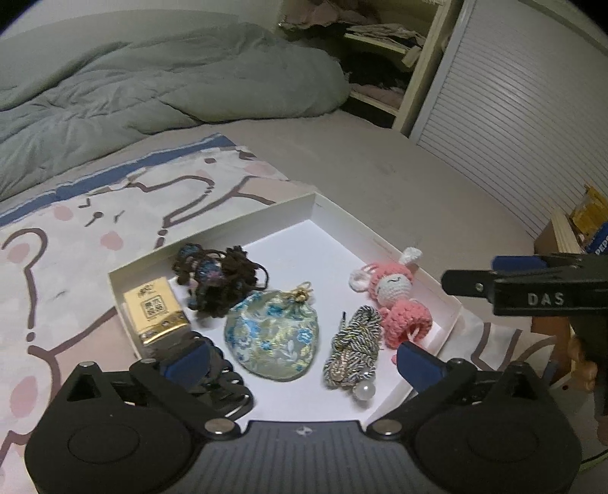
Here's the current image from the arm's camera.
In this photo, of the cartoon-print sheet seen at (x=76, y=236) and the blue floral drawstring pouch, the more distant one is the cartoon-print sheet.
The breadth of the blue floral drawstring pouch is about 3.6 in.
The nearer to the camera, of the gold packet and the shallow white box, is the gold packet.
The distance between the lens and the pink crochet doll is 12.3 in.
